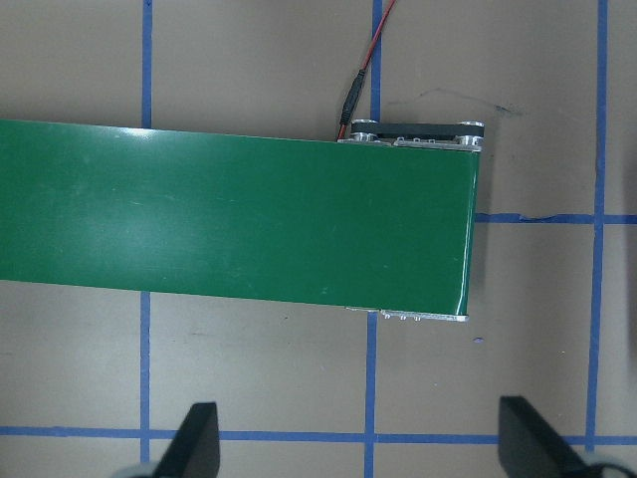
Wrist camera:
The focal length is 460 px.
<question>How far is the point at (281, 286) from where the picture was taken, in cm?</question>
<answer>The point at (281, 286) sits about 42.1 cm away.</answer>
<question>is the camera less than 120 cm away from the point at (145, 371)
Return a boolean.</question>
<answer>true</answer>
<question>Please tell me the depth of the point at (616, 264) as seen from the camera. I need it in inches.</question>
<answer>It's 19.1 in away.</answer>
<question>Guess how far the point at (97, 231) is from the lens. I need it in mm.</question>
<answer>It's about 424 mm away.</answer>
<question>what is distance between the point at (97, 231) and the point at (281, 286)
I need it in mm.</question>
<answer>I get 177 mm.</answer>
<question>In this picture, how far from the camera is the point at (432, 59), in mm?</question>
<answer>Estimated at 479 mm.</answer>
